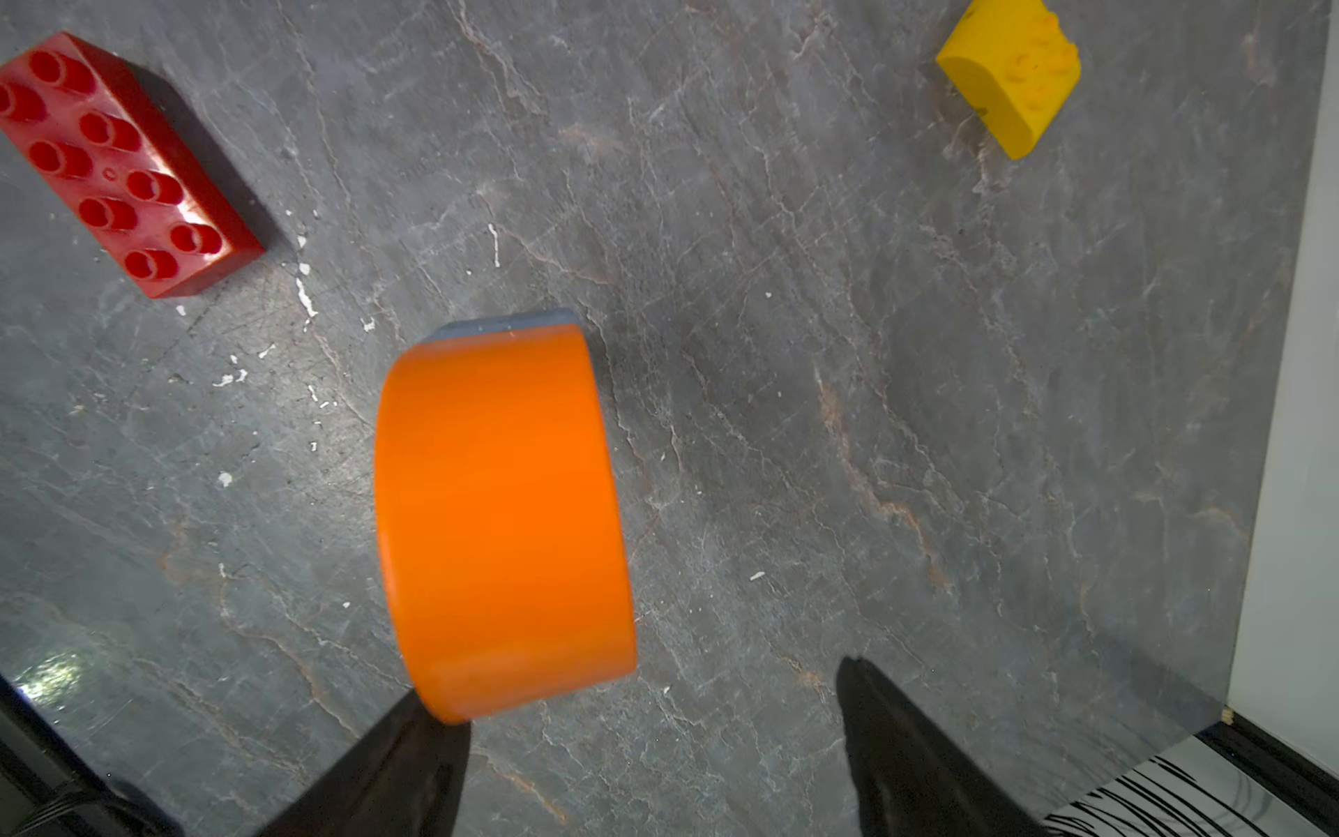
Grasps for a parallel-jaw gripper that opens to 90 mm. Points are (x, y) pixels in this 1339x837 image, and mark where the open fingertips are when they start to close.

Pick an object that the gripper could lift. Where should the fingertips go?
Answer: [[364, 511], [657, 455]]

